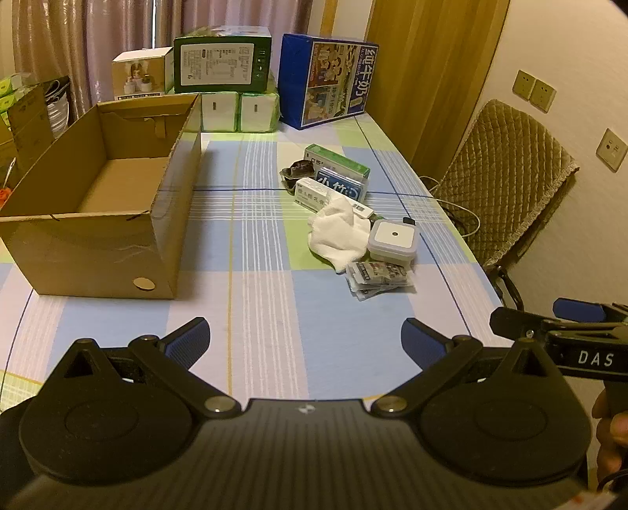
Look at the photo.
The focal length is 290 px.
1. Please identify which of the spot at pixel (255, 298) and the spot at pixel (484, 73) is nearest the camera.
The spot at pixel (255, 298)
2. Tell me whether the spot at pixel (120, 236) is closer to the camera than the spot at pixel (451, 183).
Yes
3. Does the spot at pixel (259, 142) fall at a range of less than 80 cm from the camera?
Yes
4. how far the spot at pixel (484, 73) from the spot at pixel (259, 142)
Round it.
89 cm
